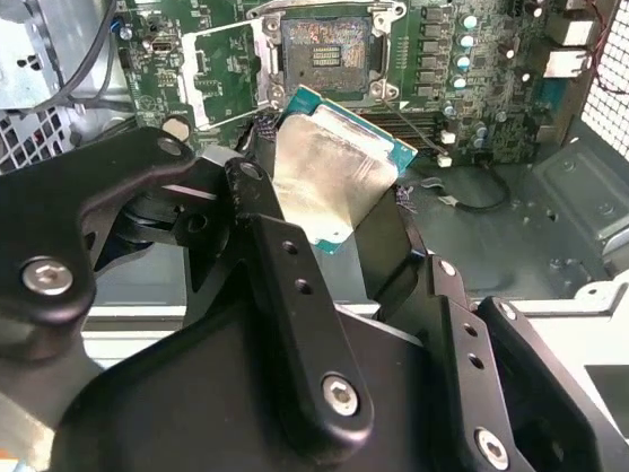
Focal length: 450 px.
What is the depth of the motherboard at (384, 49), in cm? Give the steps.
Real size ~ 30.3 cm
Edges: (119, 49), (588, 49)
Apparent size = 588 - 119 = 469 px
Distance = focal length * real size / apparent size = 450 * 30.3 / 469 = 29.1 cm
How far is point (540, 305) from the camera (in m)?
0.231
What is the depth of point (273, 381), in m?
0.066
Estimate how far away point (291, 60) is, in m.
0.304
